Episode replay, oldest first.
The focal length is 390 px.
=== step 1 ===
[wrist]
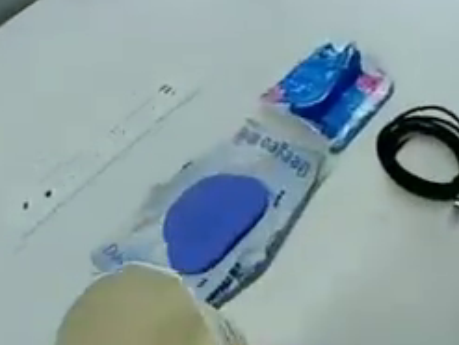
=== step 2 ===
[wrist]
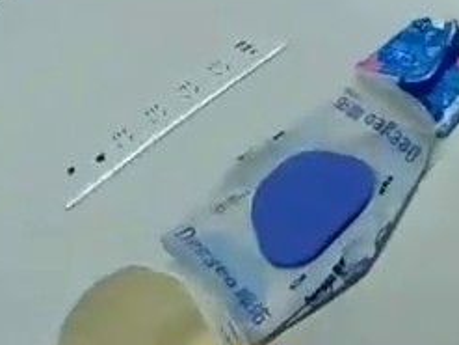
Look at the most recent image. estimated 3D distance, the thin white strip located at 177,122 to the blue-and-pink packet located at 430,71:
25.0 cm
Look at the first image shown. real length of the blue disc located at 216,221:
10.7 cm
